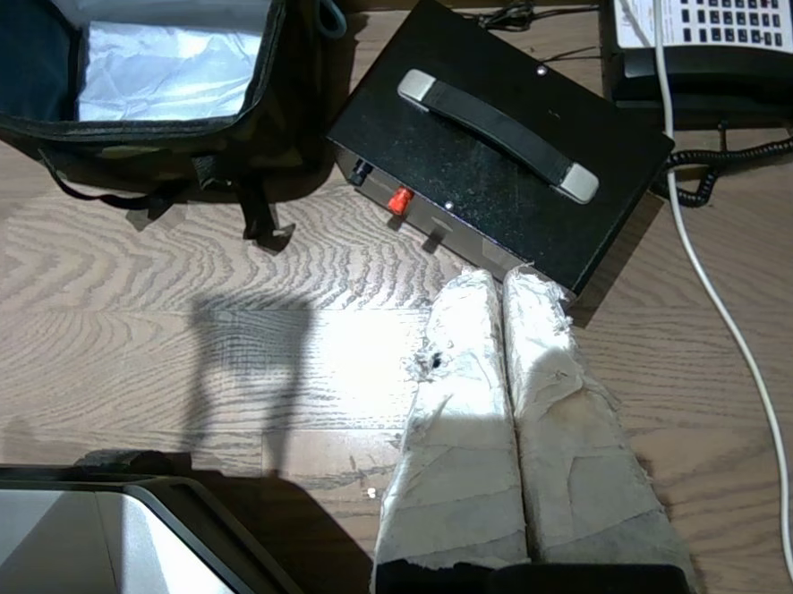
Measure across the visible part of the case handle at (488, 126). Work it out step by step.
Real size ≈ 19.9 cm
Edges: (404, 76), (595, 191)
Apparent size = √((595 - 404)² + (191 - 76)²) = 223 px
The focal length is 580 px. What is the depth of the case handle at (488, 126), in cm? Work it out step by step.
Distance = focal length · real size / apparent size = 580 · 19.9 / 223 = 51.8 cm
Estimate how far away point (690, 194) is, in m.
0.638
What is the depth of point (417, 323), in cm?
63.8
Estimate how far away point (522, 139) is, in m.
0.496
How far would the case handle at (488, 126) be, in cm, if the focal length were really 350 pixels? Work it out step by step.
Distance = focal length · real size / apparent size = 350 · 19.9 / 223 = 31.2 cm
